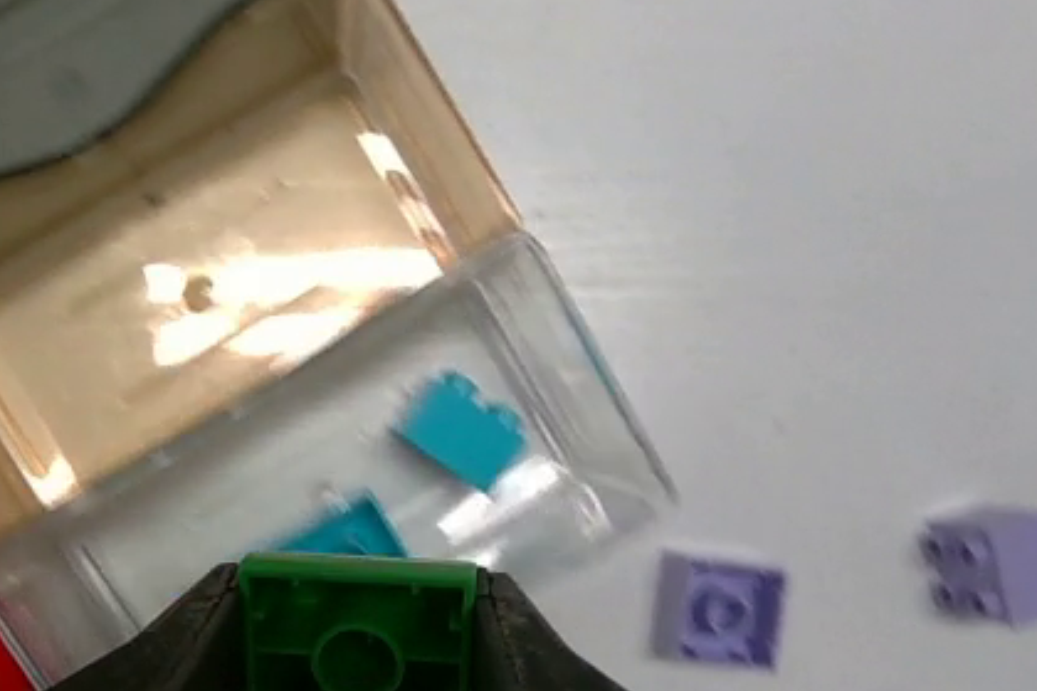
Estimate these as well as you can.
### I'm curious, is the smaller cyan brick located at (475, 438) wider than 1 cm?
Yep.

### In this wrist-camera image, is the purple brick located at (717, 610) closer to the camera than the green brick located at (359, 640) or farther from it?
farther

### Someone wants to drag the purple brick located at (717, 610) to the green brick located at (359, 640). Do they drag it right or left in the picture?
left

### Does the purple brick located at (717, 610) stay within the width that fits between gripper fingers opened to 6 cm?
Yep.

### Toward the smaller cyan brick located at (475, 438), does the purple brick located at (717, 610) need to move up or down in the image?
up

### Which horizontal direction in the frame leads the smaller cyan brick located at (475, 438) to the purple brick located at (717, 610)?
right

